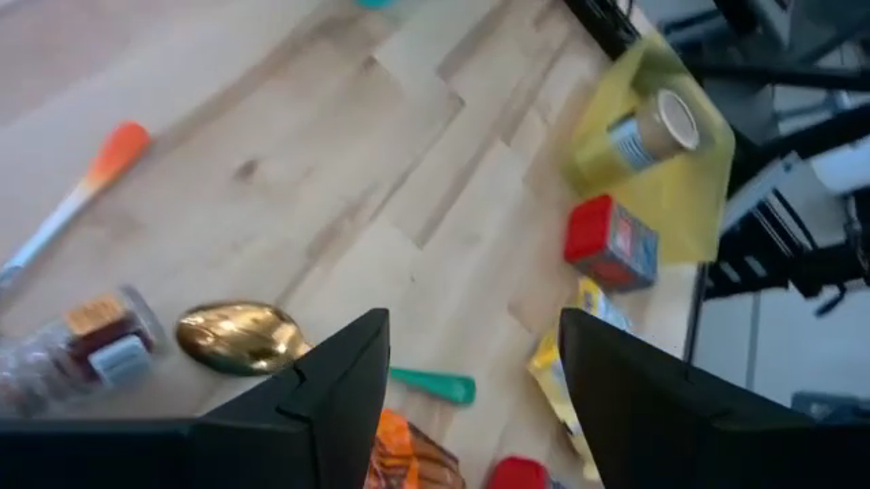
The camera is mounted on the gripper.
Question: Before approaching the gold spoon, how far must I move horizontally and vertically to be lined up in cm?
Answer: left: 12 and down: 7

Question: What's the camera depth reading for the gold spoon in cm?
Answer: 24

